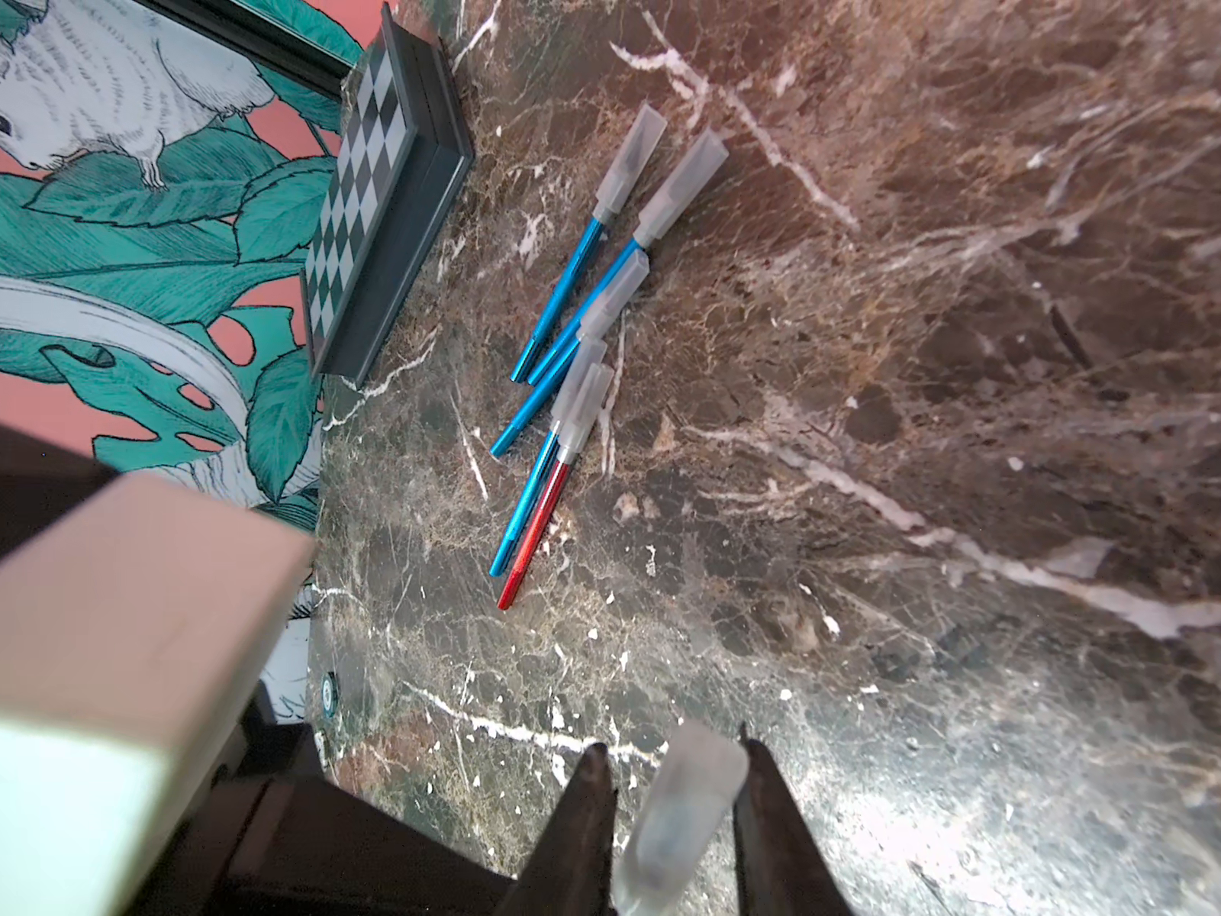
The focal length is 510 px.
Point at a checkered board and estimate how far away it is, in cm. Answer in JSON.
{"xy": [378, 138], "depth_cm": 35.7}
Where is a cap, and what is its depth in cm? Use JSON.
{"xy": [642, 138], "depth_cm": 22.0}
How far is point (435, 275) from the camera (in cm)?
37.7
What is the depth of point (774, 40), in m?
0.18
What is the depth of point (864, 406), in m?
0.16
